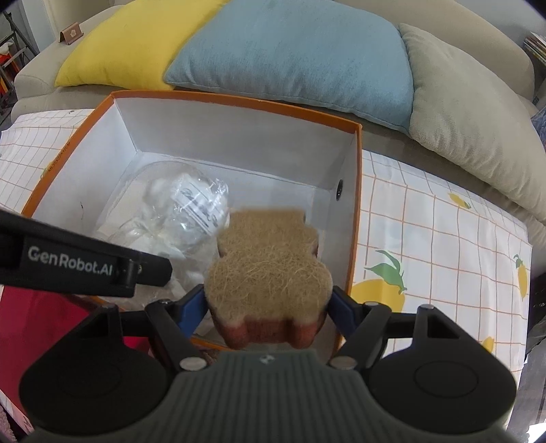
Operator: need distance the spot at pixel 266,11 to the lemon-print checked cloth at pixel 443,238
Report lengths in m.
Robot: The Euclidean distance from the spot at pixel 266,11 to the lemon-print checked cloth at pixel 443,238 measures 0.491 m.
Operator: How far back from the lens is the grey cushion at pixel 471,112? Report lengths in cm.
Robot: Measured from the camera, the grey cushion at pixel 471,112 is 28.0 cm away.
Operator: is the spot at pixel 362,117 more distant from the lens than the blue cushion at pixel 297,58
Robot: Yes
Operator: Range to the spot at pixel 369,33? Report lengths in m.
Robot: In this image, the depth of the spot at pixel 369,33 is roughly 0.341 m.
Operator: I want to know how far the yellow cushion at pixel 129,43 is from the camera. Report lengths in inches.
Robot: In this image, the depth of the yellow cushion at pixel 129,43 is roughly 13.2 in.
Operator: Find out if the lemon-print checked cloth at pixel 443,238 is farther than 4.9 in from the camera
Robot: Yes
